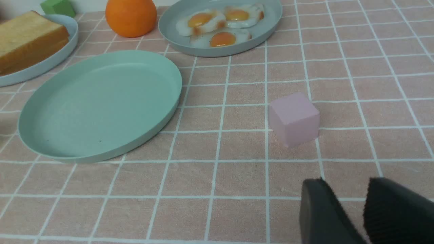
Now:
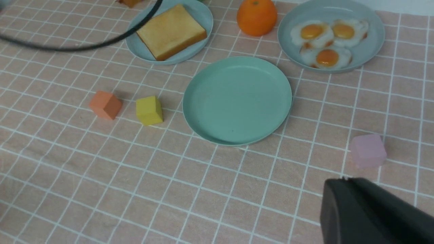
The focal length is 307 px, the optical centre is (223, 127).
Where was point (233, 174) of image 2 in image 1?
[99, 202]
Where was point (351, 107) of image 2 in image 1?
[262, 83]
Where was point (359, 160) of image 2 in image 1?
[285, 130]
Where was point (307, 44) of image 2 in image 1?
[196, 29]
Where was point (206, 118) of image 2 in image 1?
[60, 134]
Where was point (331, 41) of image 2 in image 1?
[224, 22]
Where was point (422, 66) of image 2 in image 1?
[332, 30]
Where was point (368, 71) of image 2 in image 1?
[272, 46]
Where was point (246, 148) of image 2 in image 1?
[122, 160]
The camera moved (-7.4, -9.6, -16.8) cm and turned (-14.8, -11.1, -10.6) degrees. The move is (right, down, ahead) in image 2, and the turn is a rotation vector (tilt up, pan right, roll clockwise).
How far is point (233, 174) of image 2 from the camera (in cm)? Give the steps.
Match in image 1: (99, 202)
Lens distortion: small
Corrected for the turn = (99, 202) rotated by (14.8, 11.1, 10.6) degrees = (162, 103)
Disparity in x = 162 - 233 = -71 px
Pixels from centre = 162 - 223 = -61 px
Depth = (focal length * move right - pixels from centre * move ahead) / disparity = (307 * (-7.4) - (-61) * (-16.8)) / (-71) = (-2271.8 - 1024.8) / (-71) = -3296.6 / (-71) = 46.4 cm
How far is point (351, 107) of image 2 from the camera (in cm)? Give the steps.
Match in image 1: (262, 83)
Lens distortion: small
Corrected for the turn = (262, 83) rotated by (14.8, 11.1, 10.6) degrees = (347, 8)
Disparity in y = 8 - 107 = -99 px
Pixels from centre = 8 - 127 = -119 px
Depth = (focal length * move down - pixels from centre * move ahead) / disparity = (307 * (-9.6) - (-119) * (-16.8)) / (-99) = (-2947.2 - 1999.2) / (-99) = -4946.4 / (-99) = 50.0 cm
